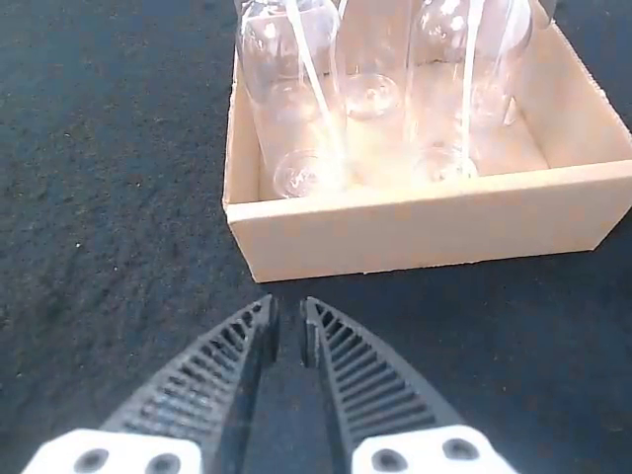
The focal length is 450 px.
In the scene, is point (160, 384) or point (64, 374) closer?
point (160, 384)

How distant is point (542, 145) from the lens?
0.21 m

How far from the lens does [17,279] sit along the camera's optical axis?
21.2cm

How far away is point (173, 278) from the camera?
0.20 m

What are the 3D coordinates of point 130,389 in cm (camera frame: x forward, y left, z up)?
(18.0, 7.2, -6.3)

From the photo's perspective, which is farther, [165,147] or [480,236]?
[165,147]

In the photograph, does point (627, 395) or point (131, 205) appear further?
point (131, 205)

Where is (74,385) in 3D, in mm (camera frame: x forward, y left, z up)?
(183, 96, -62)

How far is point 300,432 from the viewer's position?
165mm

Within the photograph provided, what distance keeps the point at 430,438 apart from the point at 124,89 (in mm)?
266

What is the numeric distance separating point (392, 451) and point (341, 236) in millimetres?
100

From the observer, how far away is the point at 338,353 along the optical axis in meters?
0.10

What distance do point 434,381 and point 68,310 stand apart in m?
0.16

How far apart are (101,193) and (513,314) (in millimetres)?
203

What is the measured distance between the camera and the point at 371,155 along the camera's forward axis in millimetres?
222

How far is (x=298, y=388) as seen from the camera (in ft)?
0.57

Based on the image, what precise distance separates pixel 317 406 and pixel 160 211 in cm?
12.0

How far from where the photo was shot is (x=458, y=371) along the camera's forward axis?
170 mm

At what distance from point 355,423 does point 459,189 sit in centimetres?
9.4

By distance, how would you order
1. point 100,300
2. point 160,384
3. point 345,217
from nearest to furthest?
point 160,384
point 345,217
point 100,300

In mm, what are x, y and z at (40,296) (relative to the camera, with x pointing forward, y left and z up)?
(206, 123, -29)

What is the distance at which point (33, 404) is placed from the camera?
0.596ft

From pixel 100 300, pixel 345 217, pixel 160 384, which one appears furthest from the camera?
pixel 100 300
